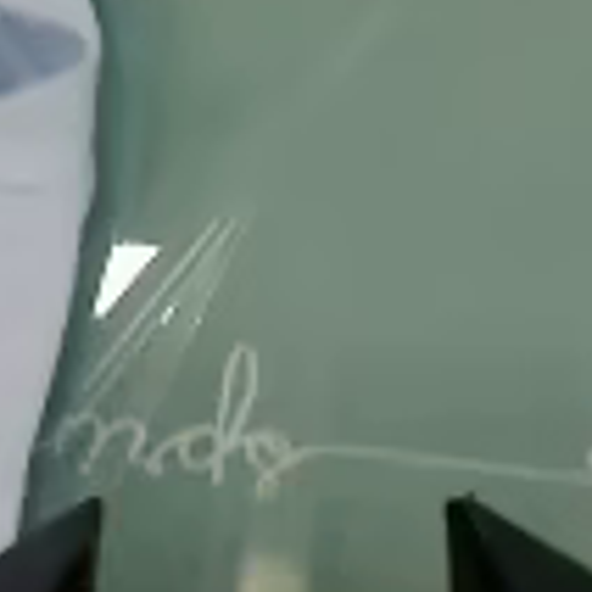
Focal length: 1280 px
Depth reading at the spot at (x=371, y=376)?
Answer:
26.9 cm
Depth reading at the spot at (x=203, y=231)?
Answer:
26.6 cm
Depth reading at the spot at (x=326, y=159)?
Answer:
24.4 cm
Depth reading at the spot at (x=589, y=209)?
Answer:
22.7 cm
